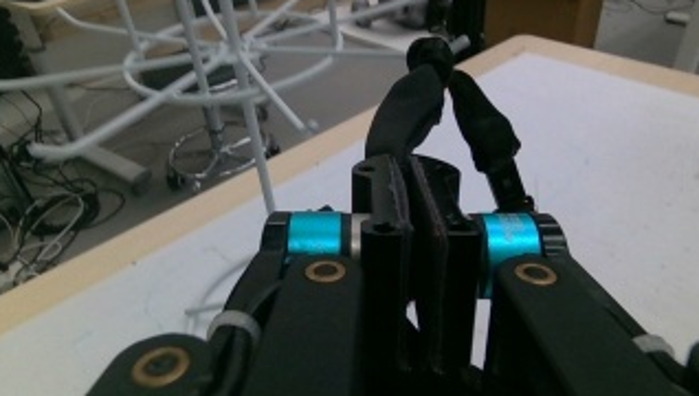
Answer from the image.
**Distance to the spot at pixel <75, 95> exceeds distance to the spot at pixel <587, 317> by how much? Tell me briefly.**
About 218.5 centimeters.

**Distance to the spot at pixel <146, 225> exceeds distance to the spot at pixel <5, 379> by how much? Tell me briefly.**
About 14.4 centimeters.

**Distance to the spot at pixel <75, 394> exceeds distance to the spot at pixel <456, 309> by how much? Tell me briefly.**
About 23.1 centimeters.

**What's the distance to the spot at pixel <174, 126> from the camera position? Tell me briefly.**
Maybe 198.3 centimeters.

